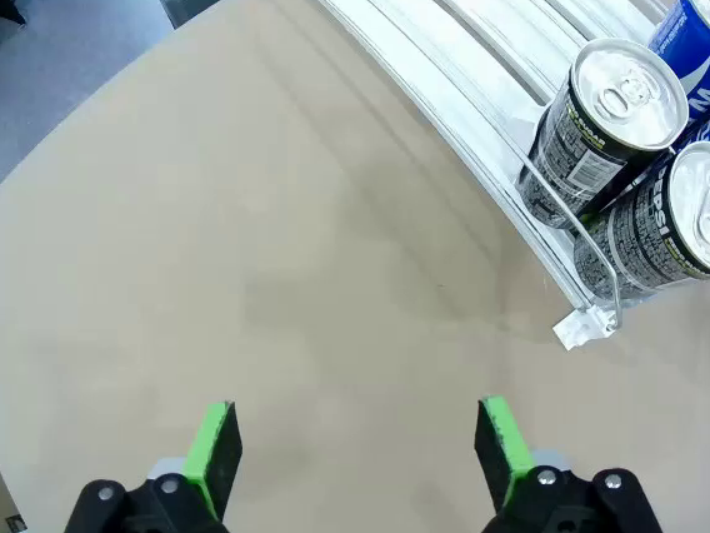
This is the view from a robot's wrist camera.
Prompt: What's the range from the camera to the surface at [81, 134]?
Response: 12.7 inches.

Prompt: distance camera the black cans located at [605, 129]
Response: 5.6 inches.

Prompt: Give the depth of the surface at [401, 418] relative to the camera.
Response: 9.9 inches.

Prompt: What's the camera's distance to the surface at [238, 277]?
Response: 11.0 inches.

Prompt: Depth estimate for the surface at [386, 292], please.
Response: 10.5 inches.

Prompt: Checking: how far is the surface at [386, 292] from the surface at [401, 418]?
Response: 3.0 inches.

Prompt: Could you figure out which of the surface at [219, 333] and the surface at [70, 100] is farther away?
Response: The surface at [70, 100].

